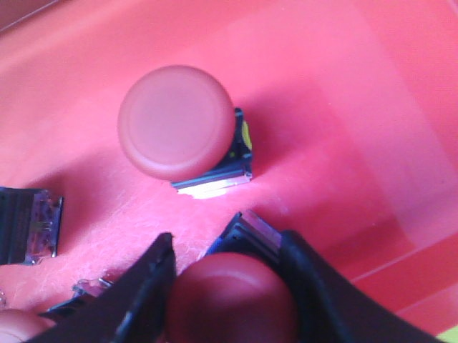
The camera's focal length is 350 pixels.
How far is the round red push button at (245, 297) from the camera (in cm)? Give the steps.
Actual span ≈ 3.2 cm
Edges: (169, 297), (291, 297)
Apparent span = 291 - 169 = 122 px
Depth = focal length · actual span / apparent span = 350 · 3.2 / 122 = 9.2 cm
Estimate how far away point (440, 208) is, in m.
0.169
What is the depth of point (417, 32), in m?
0.188
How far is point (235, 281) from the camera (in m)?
0.090
